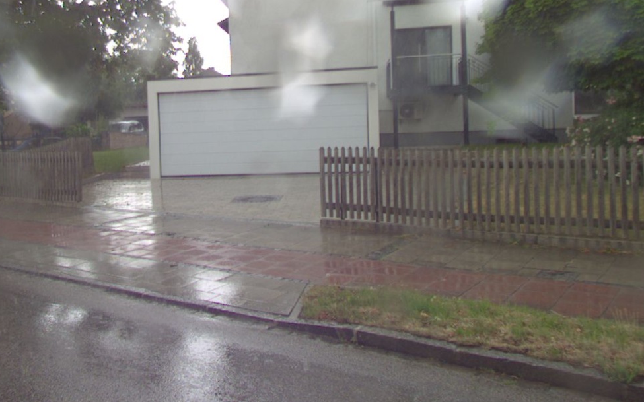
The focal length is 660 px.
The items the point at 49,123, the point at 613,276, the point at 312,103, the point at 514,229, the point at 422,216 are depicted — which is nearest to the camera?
the point at 613,276

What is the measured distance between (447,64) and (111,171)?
11679 mm

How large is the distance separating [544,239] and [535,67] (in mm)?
5767

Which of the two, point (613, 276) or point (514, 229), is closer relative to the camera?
point (613, 276)

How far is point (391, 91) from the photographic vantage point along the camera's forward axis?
2115 centimetres

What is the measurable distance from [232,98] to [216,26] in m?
14.5

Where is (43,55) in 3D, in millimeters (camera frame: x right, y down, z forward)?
(-8392, -4288, 18655)

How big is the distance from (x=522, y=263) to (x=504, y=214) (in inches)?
23.7

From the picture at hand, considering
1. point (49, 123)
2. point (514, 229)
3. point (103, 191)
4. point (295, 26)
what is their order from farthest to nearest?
point (49, 123), point (295, 26), point (103, 191), point (514, 229)

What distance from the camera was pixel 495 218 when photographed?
848 centimetres

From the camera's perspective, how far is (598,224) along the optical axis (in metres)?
7.99

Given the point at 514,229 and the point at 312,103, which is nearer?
the point at 514,229

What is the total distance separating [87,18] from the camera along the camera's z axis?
59.9 ft

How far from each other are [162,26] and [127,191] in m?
8.88

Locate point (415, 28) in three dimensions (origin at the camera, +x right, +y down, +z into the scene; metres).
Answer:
(3.02, -5.61, 22.58)

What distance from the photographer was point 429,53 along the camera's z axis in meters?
22.8

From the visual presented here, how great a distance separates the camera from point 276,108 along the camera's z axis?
1702 cm

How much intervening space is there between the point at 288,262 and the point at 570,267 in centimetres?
996

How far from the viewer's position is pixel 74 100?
1377 inches

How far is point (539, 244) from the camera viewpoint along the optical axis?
827 centimetres

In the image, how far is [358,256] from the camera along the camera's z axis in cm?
933

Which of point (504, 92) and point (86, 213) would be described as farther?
point (504, 92)

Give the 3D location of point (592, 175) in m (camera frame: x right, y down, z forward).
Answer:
(2.90, -0.30, 7.95)
